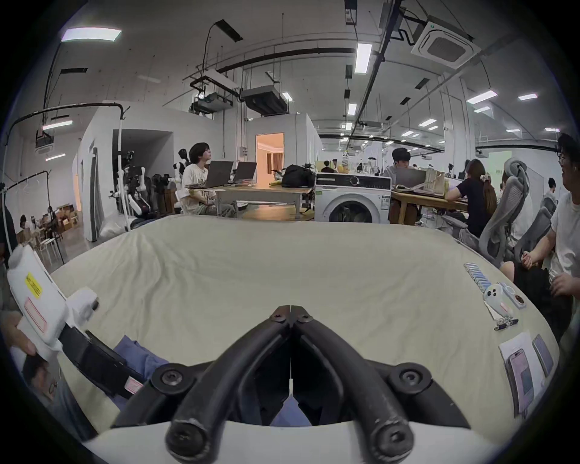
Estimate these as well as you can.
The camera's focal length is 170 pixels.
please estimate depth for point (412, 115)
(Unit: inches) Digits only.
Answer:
196.4
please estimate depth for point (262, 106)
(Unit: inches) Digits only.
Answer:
178.5
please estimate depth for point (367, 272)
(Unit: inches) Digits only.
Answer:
17.8
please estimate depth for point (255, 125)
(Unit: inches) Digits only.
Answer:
216.7
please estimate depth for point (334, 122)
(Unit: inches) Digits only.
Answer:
250.5
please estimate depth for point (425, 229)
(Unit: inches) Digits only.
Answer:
32.7
